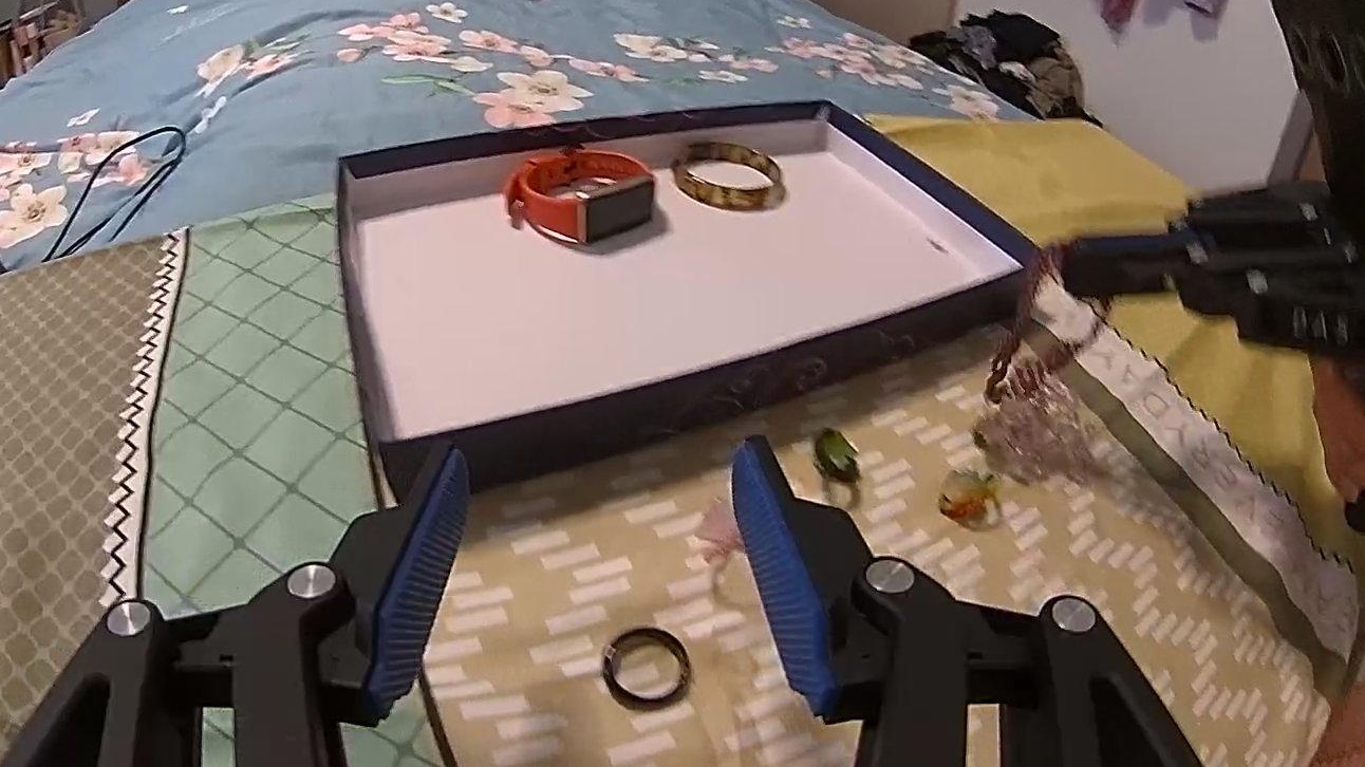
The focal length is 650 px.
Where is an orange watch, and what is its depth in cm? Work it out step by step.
Location: (588, 200)
Edges: (504, 196), (654, 196)
Size in pixels = 654 - 504 = 150 px
Physical size ≈ 7.2 cm
Depth = focal length * physical size / size in pixels = 650 * 7.2 / 150 = 31.2 cm
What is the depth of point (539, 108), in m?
0.585
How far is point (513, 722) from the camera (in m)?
0.134
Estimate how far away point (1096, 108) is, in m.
1.379
